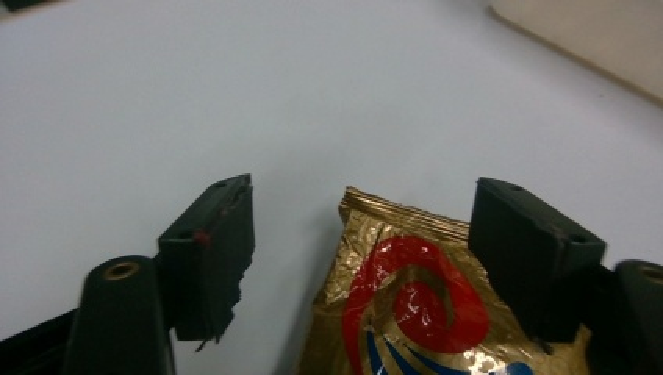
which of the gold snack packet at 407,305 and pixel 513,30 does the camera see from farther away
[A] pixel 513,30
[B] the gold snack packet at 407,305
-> A
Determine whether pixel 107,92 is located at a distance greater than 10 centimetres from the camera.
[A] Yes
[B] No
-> A
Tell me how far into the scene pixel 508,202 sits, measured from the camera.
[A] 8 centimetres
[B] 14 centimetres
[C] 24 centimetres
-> A
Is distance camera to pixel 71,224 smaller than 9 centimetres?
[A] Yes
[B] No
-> B
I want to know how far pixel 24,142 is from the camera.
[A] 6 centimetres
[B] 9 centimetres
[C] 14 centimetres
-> C
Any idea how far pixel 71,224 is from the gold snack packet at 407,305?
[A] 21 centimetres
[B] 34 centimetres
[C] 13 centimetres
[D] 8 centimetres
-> C
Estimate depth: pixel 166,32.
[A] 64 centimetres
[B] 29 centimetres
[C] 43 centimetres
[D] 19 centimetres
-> D
